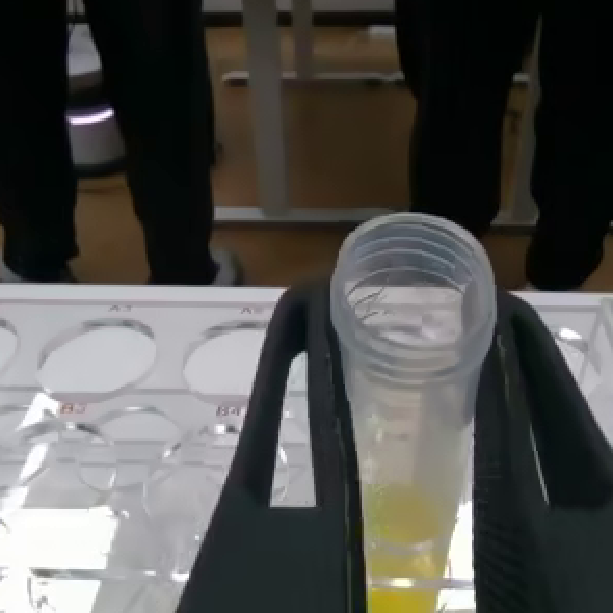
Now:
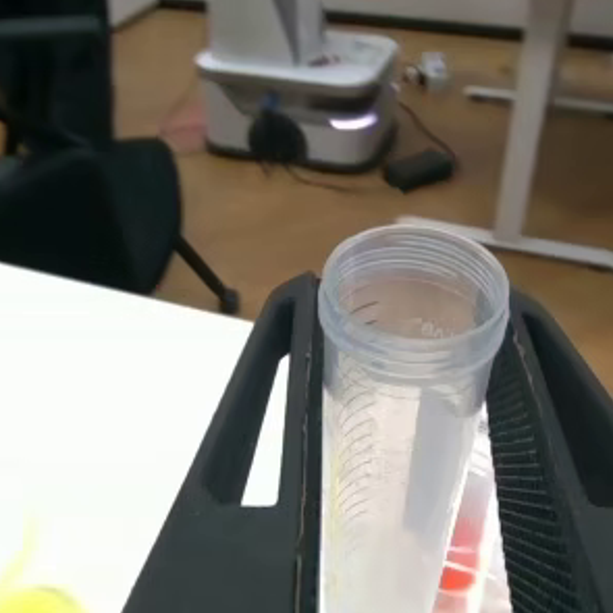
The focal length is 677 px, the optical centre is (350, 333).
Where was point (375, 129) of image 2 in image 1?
[114, 122]
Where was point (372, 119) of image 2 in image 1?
[111, 111]
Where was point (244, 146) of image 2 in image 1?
out of view
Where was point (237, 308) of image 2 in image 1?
out of view
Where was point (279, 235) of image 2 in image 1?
hidden
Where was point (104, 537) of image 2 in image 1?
out of view
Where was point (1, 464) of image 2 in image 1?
out of view
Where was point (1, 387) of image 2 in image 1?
out of view
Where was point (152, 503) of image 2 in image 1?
out of view
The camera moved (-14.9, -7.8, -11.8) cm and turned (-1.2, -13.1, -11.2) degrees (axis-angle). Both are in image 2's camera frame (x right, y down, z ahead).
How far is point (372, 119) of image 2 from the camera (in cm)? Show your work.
Same point in image 1: (111, 111)
Lens distortion: small
Without the rotation = (111, 111) rotated by (1.2, 13.1, 11.2) degrees = (319, 80)
Disparity in x = 319 - 372 = -53 px
Pixels from centre = 319 - 350 = -31 px
Depth = (focal length * move right - pixels from centre * move ahead) / disparity = (677 * (-14.9) - (-31) * (-11.8)) / (-53) = (-10087.3 - 365.8) / (-53) = -10453.1 / (-53) = 197.2 cm
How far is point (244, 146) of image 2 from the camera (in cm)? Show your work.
Same point in image 1: out of view, so can't triangulate
Estimated depth ~ 214.0 cm
